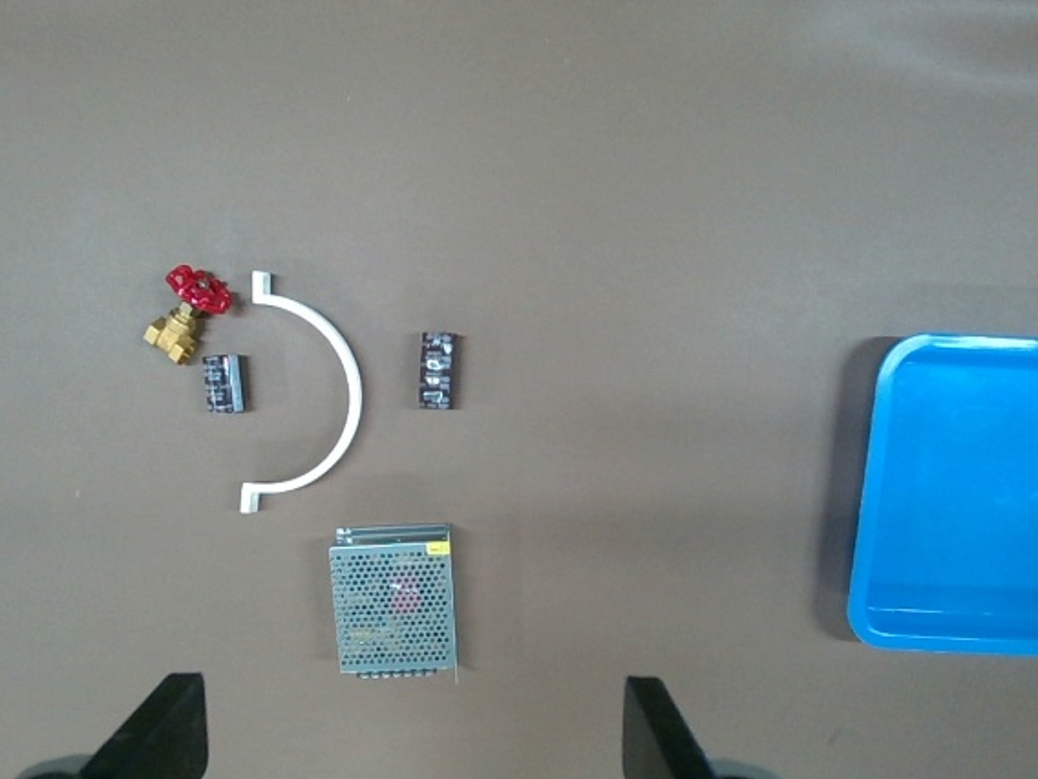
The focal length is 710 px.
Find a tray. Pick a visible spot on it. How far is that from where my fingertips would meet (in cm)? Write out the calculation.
Where the fingertips would meet: at (414, 714), depth ≈ 16.4 cm
Tray: at (945, 494), depth ≈ 60.3 cm
Forward = object depth - fingertip depth = 60.3 - 16.4 = 43.9 cm
Right of the fingertips ≈ 42.8 cm
Down from the fingertips ≈ -2.1 cm
Total distance = √(forward² + right² + down²) = √(43.9² + 42.8² + (-2.1)²) = 61.3 cm
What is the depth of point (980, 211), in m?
0.573
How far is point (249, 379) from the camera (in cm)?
59.6
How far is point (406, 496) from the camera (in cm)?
60.9
